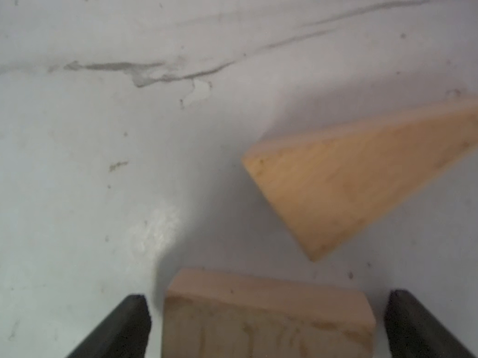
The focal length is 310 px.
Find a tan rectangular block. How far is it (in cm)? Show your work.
Location: (270, 343)
Edge pixels: (162, 330), (372, 357)
Size in pixels = sqrt((372 - 162)^2 + (357 - 330)^2) = 212 px
Real size: about 5.8 cm
Depth = focal length * real size / size in pixels = 310 * 5.8 / 212 = 8.5 cm
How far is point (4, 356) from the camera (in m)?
0.112
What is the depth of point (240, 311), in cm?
8.8
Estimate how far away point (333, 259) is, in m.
0.100
